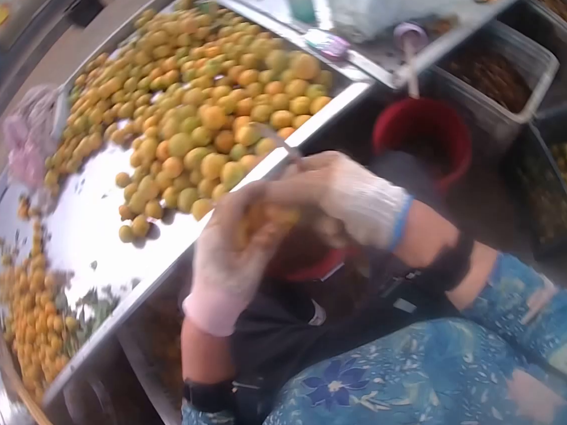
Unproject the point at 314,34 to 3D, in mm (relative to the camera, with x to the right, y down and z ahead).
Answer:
(56, -373, 573)

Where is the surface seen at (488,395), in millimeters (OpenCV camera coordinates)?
(140, 136, 157)

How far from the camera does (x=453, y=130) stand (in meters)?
0.777

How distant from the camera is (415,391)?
0.195 meters

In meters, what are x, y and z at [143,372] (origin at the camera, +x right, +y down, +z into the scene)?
(-0.398, 0.440, 0.713)

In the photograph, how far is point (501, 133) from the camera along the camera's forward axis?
678 mm

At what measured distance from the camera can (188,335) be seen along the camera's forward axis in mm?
274

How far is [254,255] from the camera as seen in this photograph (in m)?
0.279

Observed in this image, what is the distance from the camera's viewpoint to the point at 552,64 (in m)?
0.560

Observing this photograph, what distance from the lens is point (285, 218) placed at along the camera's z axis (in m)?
0.297

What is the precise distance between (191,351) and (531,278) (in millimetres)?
335

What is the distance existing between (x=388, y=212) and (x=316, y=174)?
0.075 metres

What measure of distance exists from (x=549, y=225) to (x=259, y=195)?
0.807 meters

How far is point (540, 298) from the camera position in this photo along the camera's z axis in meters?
0.206

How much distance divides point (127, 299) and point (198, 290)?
368 mm

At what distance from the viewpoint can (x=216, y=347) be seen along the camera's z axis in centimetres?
27.6

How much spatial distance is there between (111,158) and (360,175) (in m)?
0.737

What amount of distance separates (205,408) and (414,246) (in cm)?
26.4
